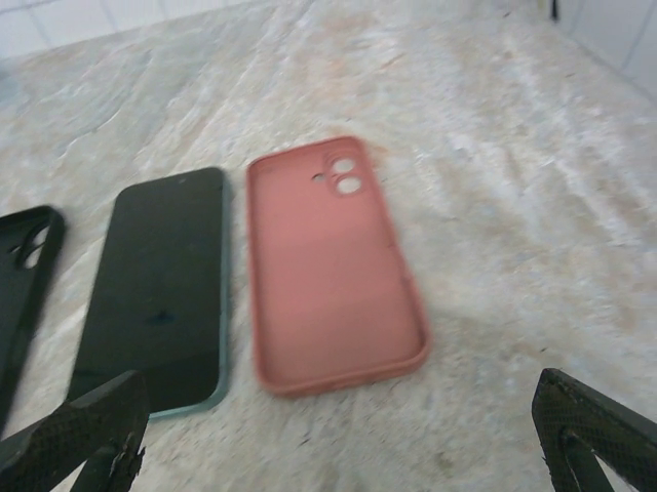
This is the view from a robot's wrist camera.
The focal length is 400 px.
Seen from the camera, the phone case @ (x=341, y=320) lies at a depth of 18.2 centimetres.
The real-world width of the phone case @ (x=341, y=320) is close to 7.5 centimetres.
